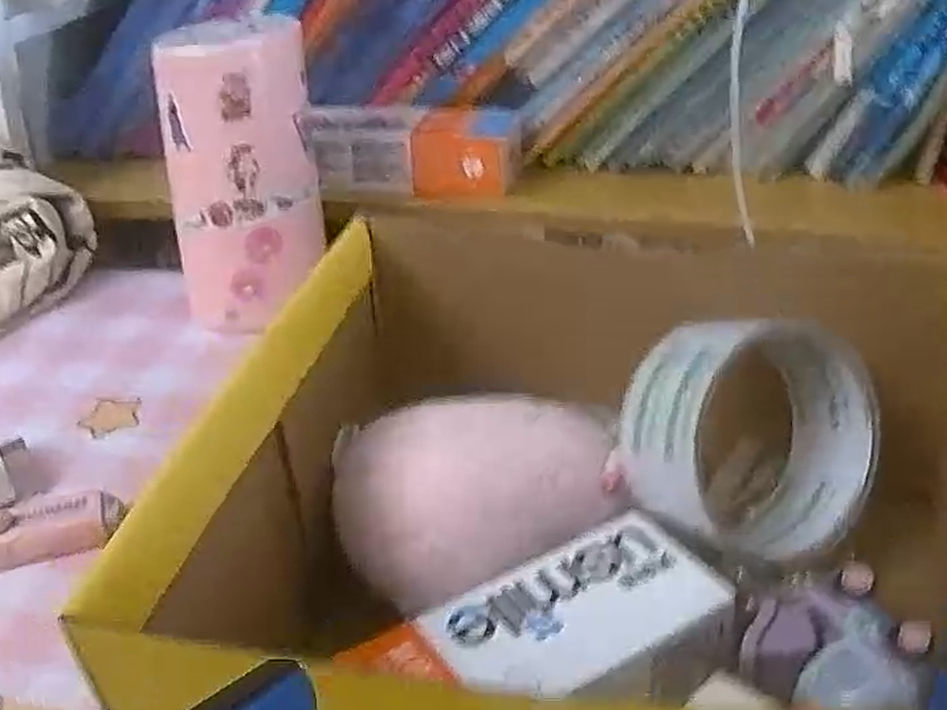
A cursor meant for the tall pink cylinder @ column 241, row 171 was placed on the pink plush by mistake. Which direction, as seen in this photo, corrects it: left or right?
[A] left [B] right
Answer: [A] left
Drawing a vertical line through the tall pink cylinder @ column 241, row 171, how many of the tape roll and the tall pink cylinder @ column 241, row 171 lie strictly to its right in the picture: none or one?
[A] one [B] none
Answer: [A] one
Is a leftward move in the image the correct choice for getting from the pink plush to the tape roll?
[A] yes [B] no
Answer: [B] no
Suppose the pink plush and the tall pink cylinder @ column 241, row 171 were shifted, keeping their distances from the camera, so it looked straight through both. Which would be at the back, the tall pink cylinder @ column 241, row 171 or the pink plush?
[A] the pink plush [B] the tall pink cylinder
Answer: [B] the tall pink cylinder
